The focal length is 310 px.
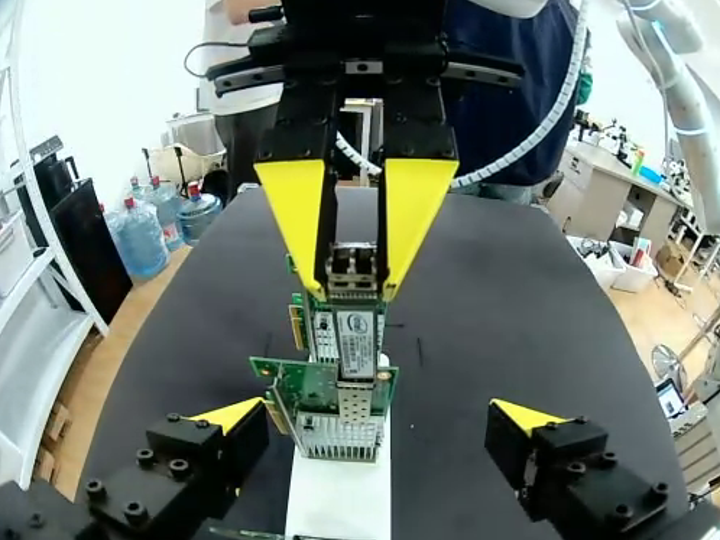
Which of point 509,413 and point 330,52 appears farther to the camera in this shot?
point 330,52

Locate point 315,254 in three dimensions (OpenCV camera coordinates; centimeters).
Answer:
(-1.6, -0.5, 10.7)

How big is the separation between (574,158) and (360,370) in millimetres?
2084

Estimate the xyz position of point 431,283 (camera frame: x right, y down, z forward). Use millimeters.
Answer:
(94, 18, 394)

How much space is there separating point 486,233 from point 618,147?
285.4 centimetres

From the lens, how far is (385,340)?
0.320 metres

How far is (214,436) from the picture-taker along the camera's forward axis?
6.7 centimetres

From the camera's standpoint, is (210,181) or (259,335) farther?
(210,181)

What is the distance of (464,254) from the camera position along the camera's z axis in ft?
1.481

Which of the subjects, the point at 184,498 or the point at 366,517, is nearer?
the point at 184,498

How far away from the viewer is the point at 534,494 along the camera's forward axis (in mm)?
54

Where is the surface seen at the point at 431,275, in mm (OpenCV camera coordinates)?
(98, 6, 409)

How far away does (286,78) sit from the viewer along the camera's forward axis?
119mm

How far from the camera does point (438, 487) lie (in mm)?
195

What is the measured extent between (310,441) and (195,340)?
0.691ft

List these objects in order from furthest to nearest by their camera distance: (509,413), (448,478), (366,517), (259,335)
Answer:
(259,335), (448,478), (366,517), (509,413)

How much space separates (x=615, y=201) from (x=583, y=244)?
395 mm

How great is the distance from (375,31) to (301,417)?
19.8cm

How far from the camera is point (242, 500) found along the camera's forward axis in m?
0.180

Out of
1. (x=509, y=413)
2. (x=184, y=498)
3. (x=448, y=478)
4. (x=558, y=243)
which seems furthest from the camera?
(x=558, y=243)

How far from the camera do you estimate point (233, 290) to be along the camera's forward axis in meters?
0.375

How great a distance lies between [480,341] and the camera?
32.0cm

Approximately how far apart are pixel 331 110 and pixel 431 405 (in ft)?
0.831
